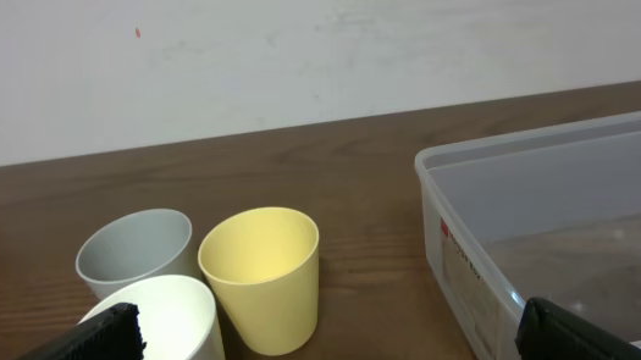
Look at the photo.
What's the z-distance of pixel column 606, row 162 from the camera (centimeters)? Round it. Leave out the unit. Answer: 33
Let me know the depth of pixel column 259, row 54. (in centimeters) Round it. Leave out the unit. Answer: 55
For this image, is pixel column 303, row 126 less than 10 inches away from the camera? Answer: no
